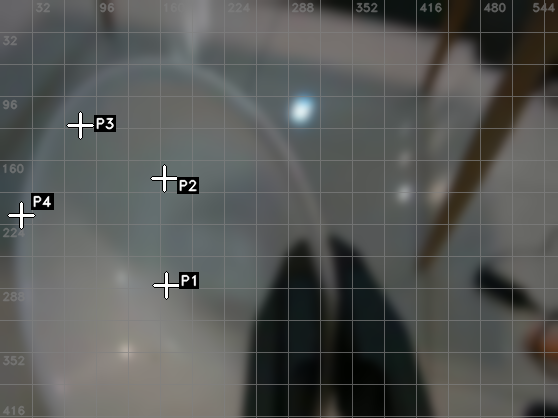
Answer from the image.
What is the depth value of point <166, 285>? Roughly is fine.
143 millimetres
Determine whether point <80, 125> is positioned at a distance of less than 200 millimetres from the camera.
Yep
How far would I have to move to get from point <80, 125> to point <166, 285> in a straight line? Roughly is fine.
68 millimetres
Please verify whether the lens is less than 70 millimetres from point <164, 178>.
Nope
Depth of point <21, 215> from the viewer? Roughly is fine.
139 millimetres
